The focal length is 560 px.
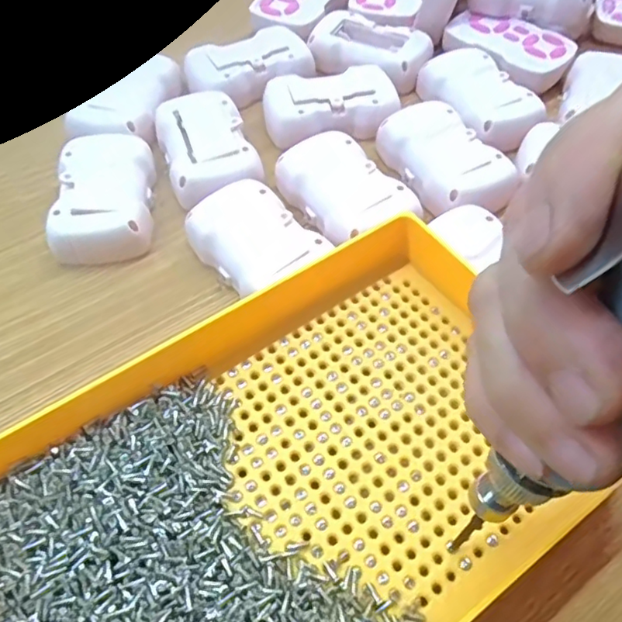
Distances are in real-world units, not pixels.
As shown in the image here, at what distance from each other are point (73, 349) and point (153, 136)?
0.501ft

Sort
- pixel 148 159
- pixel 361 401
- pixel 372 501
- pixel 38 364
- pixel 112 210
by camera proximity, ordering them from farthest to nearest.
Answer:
1. pixel 148 159
2. pixel 112 210
3. pixel 38 364
4. pixel 361 401
5. pixel 372 501

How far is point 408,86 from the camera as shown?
39.6 centimetres

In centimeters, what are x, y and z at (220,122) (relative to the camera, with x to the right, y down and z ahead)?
(-5.6, -11.7, 34.7)

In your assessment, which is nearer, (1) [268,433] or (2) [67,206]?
(1) [268,433]

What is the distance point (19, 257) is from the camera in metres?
0.316

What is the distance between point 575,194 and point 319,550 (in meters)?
0.163

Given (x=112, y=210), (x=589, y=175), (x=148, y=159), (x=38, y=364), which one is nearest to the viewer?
(x=589, y=175)

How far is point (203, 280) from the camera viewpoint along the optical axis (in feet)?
0.991

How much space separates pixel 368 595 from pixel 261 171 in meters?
0.234

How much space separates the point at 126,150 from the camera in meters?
0.336

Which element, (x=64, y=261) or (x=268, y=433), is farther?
(x=64, y=261)

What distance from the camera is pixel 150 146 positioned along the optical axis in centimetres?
35.1

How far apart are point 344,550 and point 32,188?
0.280 meters

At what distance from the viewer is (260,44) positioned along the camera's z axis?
0.395 m

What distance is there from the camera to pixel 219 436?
0.234m

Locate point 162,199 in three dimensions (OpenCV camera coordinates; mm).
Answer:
(-89, -67, 338)

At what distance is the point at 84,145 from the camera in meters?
0.337

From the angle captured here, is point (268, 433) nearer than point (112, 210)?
Yes

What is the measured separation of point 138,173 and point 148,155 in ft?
0.063

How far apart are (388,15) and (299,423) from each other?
1.112ft

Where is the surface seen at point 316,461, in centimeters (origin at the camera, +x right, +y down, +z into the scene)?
(0.2, 6.1, 23.0)

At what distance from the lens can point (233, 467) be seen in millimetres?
228
